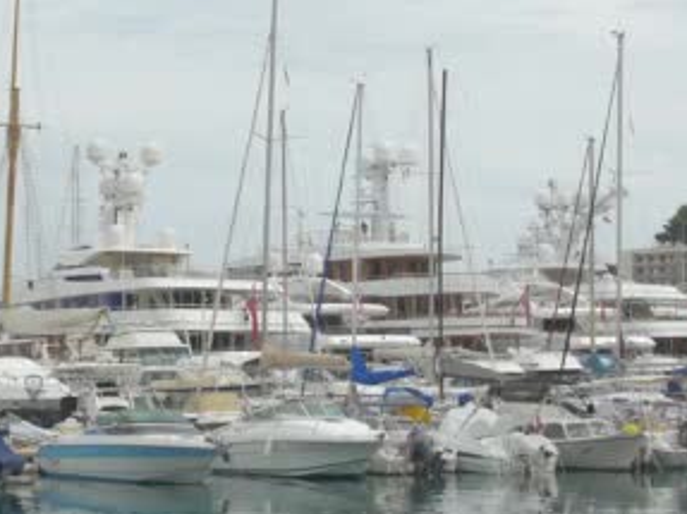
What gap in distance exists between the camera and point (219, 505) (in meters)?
38.9

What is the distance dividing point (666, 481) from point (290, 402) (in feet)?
33.3

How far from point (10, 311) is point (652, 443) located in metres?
25.2

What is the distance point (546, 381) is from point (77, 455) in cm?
1805

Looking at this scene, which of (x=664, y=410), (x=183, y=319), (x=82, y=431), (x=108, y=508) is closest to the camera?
(x=108, y=508)

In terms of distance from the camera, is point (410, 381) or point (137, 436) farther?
point (410, 381)

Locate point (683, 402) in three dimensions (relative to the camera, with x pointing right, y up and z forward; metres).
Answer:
(11.12, -4.78, 57.53)

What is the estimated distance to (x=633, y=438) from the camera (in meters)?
47.5

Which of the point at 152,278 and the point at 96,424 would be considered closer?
the point at 96,424

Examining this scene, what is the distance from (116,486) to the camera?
41797 millimetres

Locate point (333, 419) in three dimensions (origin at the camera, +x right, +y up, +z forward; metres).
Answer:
(-0.26, -4.29, 45.77)

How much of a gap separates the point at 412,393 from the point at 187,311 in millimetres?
23011

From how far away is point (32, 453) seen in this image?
43876mm

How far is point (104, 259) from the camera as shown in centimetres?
7930

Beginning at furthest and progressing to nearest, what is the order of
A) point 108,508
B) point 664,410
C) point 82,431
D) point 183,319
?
point 183,319, point 664,410, point 82,431, point 108,508

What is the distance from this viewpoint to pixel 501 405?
52.4 meters

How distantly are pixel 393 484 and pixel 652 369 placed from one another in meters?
27.7

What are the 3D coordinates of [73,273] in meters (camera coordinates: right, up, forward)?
(-12.36, -0.78, 78.62)

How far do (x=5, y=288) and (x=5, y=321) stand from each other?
13.4 ft

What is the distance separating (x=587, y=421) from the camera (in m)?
48.7

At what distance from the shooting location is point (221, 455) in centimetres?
4454

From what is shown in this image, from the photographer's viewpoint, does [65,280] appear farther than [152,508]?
Yes

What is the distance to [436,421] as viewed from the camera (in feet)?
167
